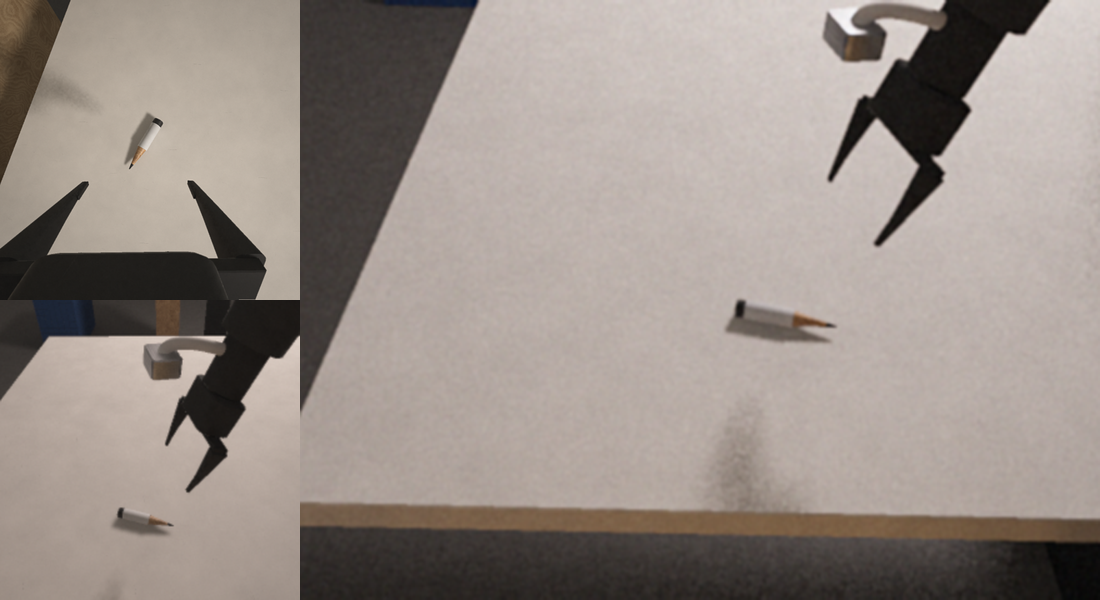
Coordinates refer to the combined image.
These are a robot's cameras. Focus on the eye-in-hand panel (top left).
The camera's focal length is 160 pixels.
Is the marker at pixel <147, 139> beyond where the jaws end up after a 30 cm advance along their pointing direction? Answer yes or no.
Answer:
no
